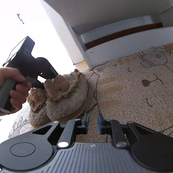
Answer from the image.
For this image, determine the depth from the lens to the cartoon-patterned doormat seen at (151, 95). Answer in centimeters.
19.3 cm
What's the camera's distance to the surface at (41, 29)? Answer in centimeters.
62.3 cm
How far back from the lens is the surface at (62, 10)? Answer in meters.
0.187 m
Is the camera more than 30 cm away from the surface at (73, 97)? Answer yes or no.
no
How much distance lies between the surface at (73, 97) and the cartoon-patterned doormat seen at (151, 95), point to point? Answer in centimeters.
18.9 cm
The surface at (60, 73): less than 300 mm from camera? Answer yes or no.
no
